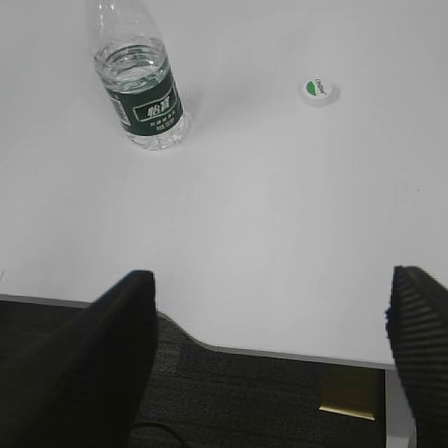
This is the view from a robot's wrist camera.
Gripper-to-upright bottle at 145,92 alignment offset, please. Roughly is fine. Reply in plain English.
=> Move the gripper 10 cm left and 0 cm up.
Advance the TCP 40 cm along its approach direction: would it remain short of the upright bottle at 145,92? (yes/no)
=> No
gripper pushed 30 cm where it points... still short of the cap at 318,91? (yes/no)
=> Yes
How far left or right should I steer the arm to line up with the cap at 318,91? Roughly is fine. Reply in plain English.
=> It comes to 5 cm right.
